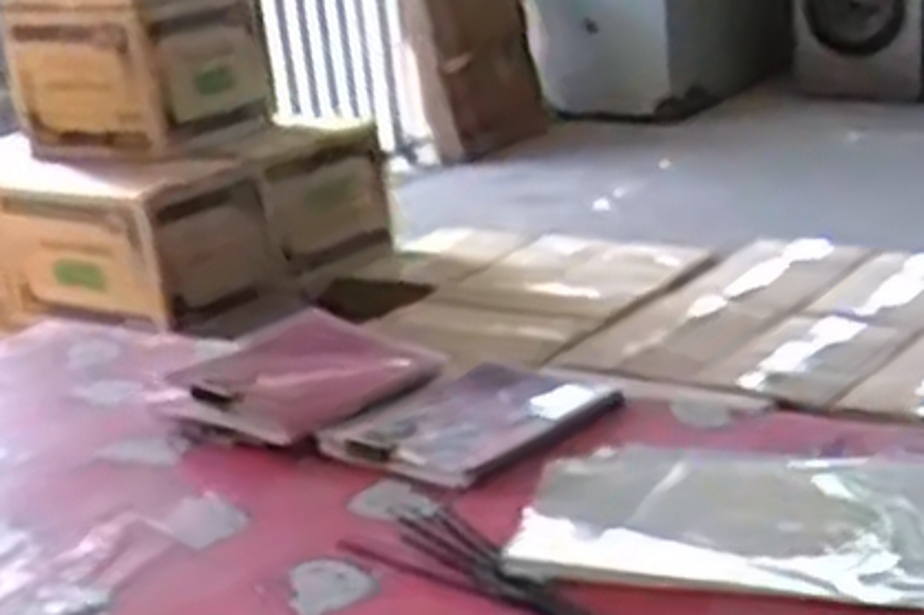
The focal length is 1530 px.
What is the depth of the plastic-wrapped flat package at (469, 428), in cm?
128.3
